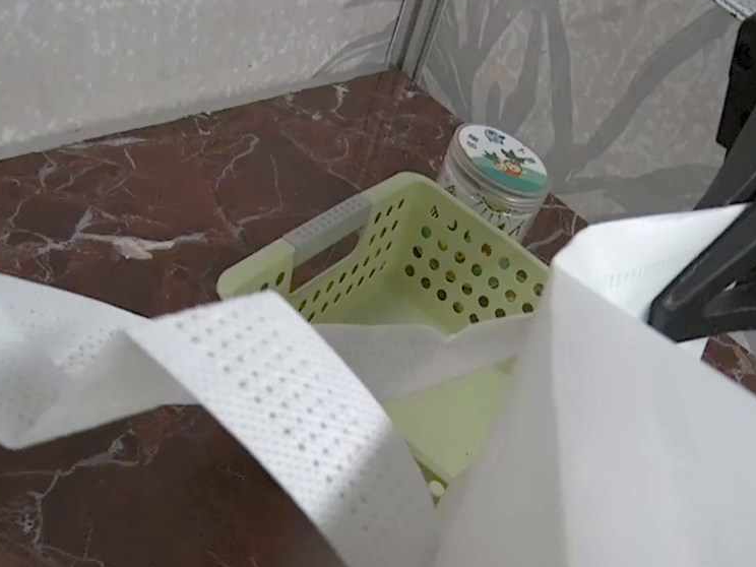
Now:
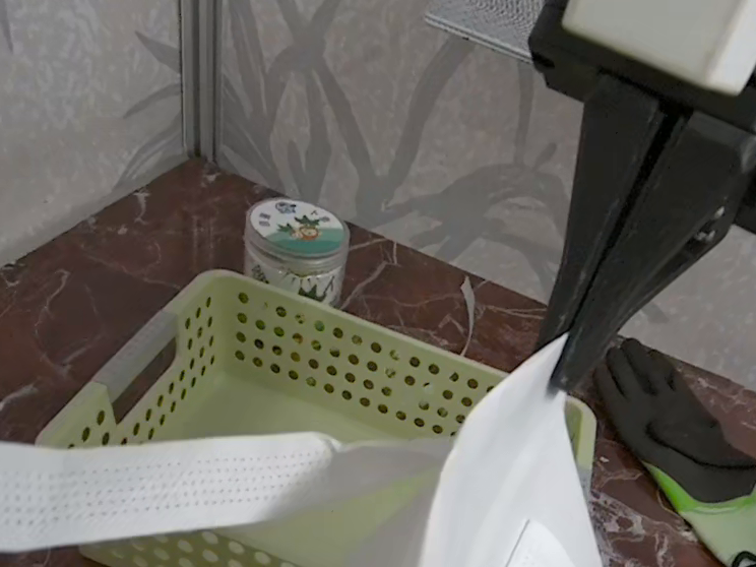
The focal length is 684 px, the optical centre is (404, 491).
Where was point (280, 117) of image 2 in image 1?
[493, 54]
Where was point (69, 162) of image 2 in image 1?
[283, 33]
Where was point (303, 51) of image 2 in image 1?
out of view
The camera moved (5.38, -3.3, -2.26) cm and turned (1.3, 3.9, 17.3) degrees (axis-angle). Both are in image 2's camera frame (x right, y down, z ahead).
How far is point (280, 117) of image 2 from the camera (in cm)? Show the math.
Match in image 1: (493, 54)
Lens distortion: small, but non-square pixels can throw off triangulation
Estimated depth ≈ 79.1 cm
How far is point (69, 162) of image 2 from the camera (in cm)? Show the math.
Match in image 1: (283, 33)
Lens distortion: small, but non-square pixels can throw off triangulation
Estimated depth ≈ 66.1 cm
